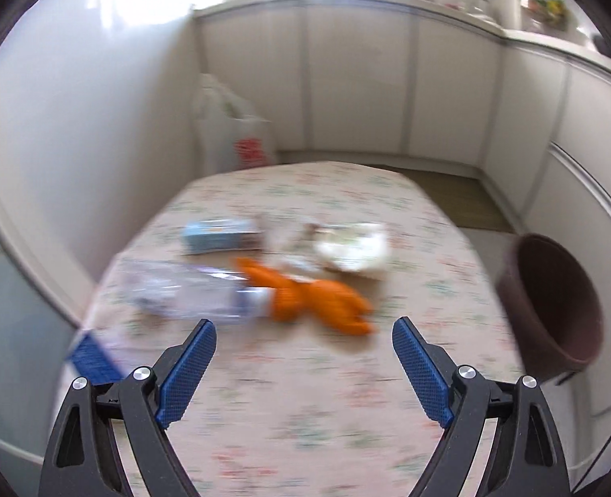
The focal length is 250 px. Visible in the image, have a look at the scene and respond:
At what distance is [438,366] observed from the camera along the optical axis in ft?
0.235

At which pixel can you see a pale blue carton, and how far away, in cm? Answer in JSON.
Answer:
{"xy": [221, 236], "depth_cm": 31.9}

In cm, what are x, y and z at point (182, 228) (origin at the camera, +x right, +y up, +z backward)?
(-21.1, 3.5, -38.9)

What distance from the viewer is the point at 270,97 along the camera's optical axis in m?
0.817

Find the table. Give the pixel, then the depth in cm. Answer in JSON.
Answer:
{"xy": [293, 412], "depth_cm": 19.1}

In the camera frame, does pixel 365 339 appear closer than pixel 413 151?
Yes

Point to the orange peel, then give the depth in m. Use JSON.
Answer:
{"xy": [309, 298], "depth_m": 0.256}

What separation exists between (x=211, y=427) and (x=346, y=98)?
993mm

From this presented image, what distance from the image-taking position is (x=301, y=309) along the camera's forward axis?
0.877ft

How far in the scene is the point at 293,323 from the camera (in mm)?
260

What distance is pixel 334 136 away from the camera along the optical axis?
0.925m

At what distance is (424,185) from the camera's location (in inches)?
35.92

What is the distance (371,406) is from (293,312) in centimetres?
12.8

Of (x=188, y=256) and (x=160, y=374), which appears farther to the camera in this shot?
(x=188, y=256)

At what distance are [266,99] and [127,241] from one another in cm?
70.4

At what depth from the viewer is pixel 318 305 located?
0.818ft

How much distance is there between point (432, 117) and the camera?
794 millimetres

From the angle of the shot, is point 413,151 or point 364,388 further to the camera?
point 413,151

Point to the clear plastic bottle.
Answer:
[189, 291]

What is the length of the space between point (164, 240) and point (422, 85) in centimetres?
96.8

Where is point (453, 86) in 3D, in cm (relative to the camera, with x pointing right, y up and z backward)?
(57.0, 63.2, -67.6)
